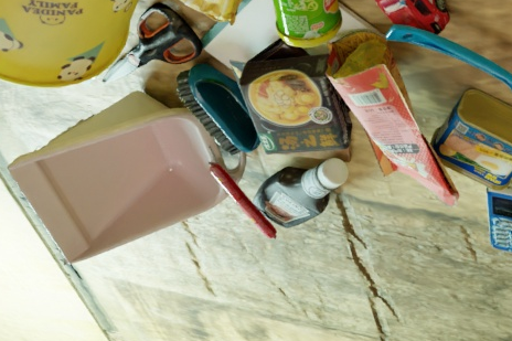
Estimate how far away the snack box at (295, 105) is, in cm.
117.0
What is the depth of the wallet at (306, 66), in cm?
119.2
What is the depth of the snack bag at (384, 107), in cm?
112.6
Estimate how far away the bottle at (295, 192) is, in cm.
134.1
